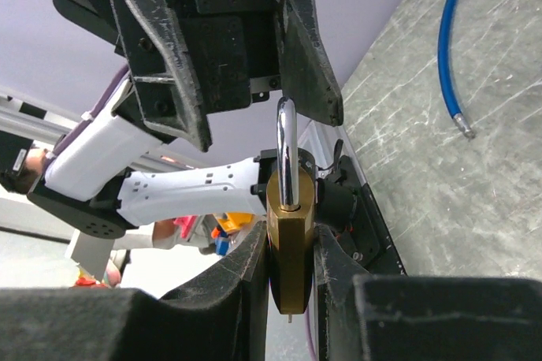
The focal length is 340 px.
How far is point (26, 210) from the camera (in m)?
2.641
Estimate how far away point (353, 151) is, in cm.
55.8
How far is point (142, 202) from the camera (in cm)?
44.2
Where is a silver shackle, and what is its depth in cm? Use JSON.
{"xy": [287, 145], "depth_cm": 10.5}
